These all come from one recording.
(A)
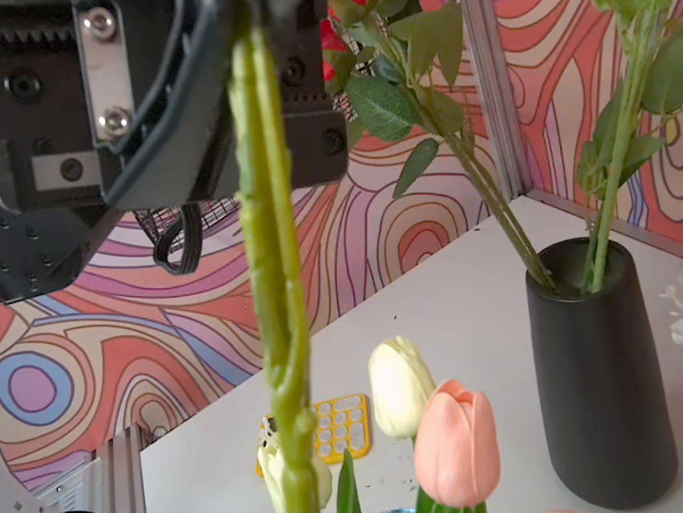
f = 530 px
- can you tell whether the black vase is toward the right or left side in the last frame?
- right
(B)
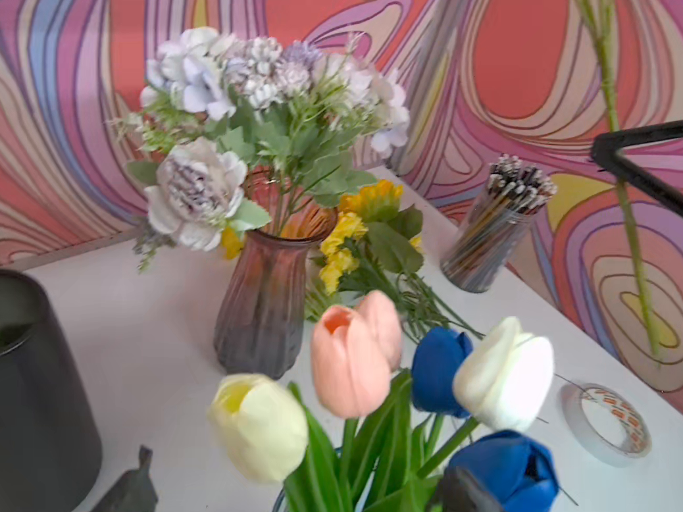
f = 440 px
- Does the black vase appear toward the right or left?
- left
